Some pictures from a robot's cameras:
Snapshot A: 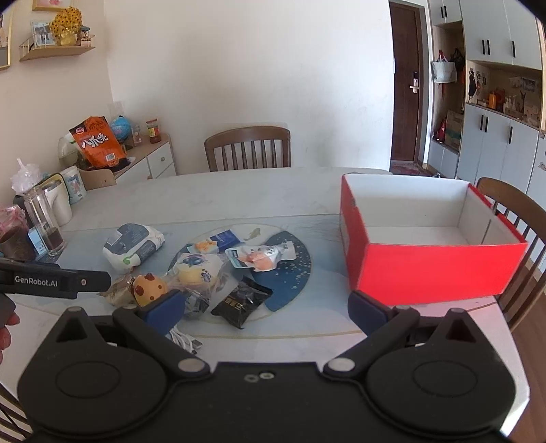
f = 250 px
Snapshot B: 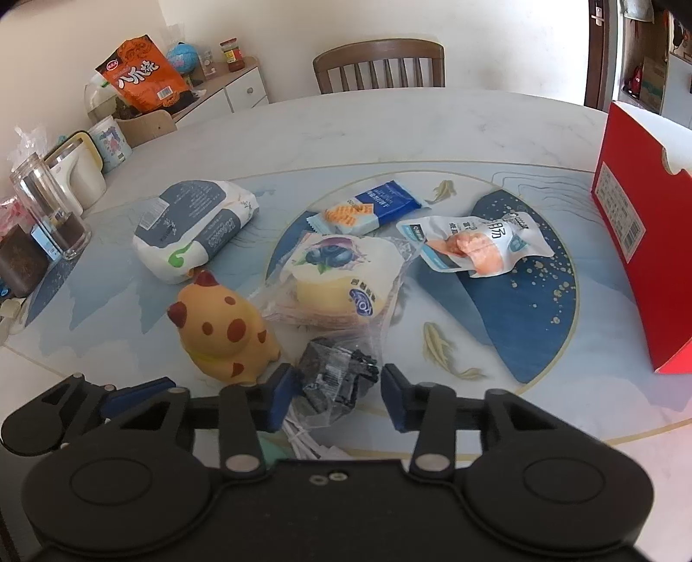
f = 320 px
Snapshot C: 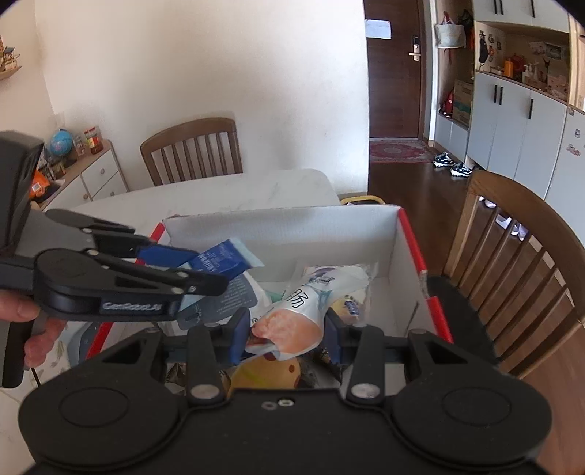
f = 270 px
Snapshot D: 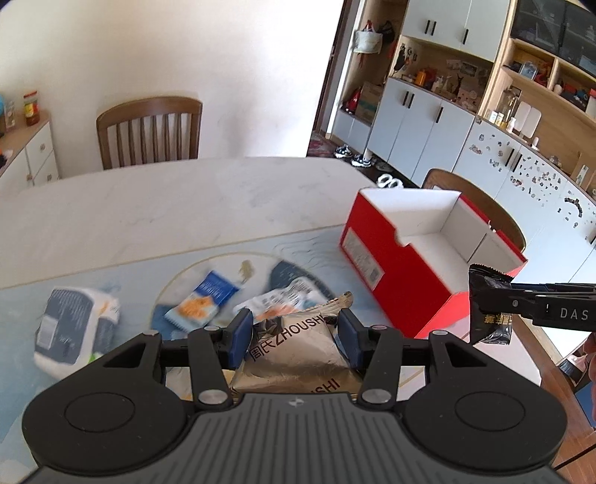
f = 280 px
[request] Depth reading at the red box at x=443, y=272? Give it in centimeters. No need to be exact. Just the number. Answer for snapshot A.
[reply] 27
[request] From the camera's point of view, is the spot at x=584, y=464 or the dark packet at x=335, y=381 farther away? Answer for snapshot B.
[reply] dark packet at x=335, y=381
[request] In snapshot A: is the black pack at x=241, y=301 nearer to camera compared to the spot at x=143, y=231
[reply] Yes.
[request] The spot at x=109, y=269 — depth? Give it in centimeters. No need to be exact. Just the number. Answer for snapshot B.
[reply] 32
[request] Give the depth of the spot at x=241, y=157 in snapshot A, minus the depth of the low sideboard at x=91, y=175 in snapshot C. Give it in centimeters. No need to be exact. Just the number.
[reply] 37
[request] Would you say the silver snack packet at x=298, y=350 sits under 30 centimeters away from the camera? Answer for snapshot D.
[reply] Yes.
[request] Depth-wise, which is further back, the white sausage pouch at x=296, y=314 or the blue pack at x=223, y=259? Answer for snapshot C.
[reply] blue pack
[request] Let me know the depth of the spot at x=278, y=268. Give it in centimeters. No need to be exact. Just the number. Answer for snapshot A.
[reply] 41
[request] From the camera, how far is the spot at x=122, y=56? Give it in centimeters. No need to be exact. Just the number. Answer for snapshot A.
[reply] 104
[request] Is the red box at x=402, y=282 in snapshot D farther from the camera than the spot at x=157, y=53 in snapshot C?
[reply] No.
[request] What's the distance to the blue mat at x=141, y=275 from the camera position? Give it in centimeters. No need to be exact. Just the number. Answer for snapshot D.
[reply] 34
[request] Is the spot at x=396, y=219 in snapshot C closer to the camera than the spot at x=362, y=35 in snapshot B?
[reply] Yes.
